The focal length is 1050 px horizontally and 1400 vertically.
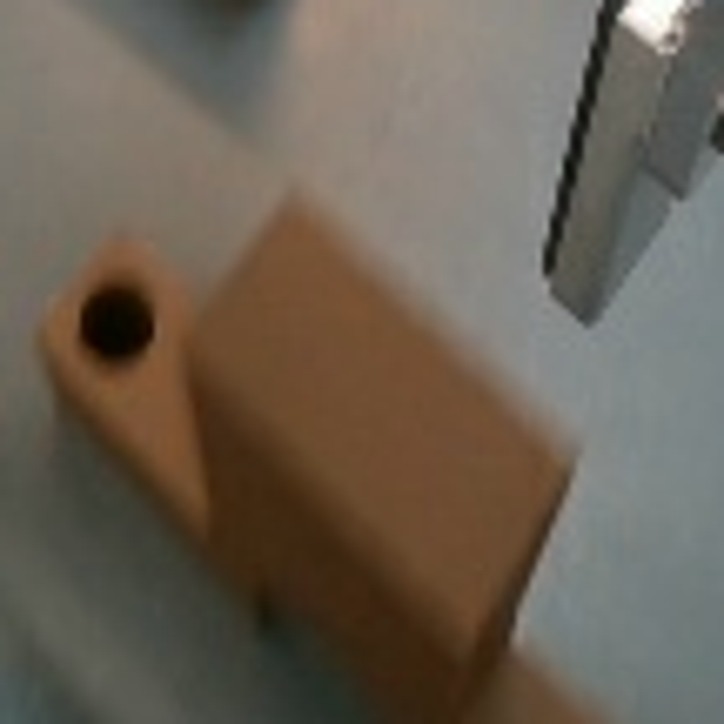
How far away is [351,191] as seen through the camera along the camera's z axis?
0.304m

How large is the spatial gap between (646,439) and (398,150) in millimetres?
93

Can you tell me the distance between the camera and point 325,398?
169mm

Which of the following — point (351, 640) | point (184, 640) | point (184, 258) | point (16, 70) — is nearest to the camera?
point (351, 640)

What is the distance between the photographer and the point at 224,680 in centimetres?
25.4

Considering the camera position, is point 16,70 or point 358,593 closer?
point 358,593

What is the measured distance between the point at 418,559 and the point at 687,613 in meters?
0.128

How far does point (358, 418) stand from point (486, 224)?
0.468ft

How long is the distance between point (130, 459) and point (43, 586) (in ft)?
0.113

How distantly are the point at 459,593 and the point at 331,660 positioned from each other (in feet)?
0.340

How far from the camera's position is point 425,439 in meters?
0.168

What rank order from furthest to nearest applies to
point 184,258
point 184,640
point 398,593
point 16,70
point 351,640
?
point 16,70
point 184,258
point 184,640
point 351,640
point 398,593

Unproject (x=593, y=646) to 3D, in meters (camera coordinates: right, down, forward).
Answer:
(0.055, 0.051, 0.261)

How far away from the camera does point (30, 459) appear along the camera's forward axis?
271mm

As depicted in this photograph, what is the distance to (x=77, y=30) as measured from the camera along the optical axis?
0.320m

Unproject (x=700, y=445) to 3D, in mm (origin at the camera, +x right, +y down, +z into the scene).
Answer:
(88, 16, 281)

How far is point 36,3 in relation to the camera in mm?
324

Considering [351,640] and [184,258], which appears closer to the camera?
[351,640]

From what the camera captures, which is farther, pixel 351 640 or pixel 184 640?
pixel 184 640

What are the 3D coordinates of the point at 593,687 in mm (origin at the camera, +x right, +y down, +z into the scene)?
(55, 58, 258)

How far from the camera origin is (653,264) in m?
0.299

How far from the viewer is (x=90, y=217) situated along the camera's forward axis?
11.69 inches
